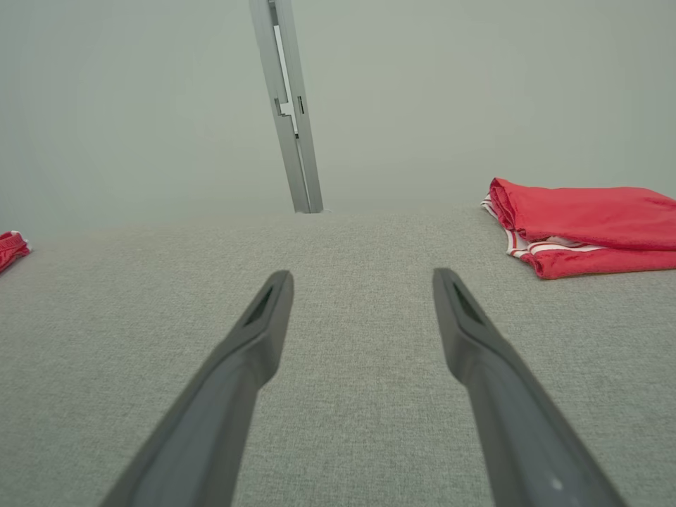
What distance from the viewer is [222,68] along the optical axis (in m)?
0.742

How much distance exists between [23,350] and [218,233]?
0.240m

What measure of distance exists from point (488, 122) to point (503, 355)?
768 millimetres

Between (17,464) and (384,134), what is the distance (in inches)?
29.24

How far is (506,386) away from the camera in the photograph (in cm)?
6.7

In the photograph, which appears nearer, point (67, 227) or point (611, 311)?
point (611, 311)

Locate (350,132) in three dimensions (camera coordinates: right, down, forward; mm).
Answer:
(28, -269, 771)

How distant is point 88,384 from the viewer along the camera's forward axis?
0.896 feet

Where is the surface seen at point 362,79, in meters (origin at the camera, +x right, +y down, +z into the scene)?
(0.052, -0.361, 0.713)

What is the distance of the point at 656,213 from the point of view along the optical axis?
34.8 cm

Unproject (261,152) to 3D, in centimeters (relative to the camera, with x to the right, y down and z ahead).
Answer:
(-18.0, -23.8, 82.4)

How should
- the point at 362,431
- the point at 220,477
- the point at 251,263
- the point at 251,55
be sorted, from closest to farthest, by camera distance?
the point at 220,477, the point at 362,431, the point at 251,263, the point at 251,55

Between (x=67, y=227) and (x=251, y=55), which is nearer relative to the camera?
(x=251, y=55)

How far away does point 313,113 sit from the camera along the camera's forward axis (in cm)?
76.1

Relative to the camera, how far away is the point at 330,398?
0.234 metres

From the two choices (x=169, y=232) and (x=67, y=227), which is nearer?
(x=169, y=232)

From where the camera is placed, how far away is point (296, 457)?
20.7 cm

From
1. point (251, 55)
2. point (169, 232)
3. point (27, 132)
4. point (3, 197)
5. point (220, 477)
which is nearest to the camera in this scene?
point (220, 477)

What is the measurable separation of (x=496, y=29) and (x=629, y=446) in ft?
2.336

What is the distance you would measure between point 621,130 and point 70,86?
1.230 metres

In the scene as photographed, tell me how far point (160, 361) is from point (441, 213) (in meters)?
0.372

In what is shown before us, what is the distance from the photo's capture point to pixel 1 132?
88.4 cm

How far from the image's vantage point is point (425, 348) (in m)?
0.257
